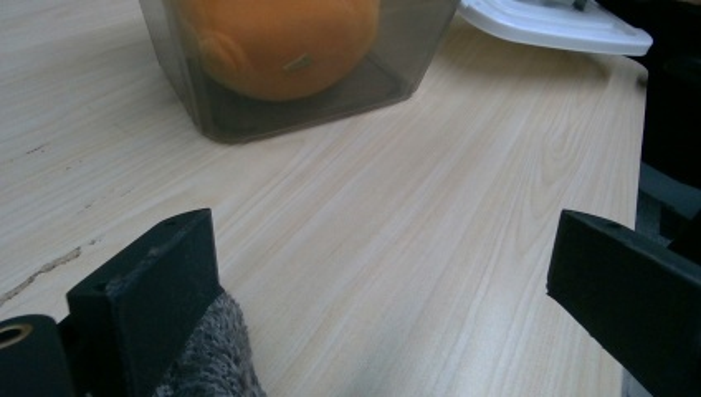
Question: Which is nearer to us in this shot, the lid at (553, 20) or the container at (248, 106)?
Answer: The container.

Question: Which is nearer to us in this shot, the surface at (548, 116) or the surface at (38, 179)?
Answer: The surface at (38, 179).

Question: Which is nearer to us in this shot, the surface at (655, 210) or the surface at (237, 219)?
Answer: The surface at (237, 219).

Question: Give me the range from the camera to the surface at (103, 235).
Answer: About 18.7 centimetres.

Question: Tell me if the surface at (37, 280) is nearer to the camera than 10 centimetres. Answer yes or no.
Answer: No.

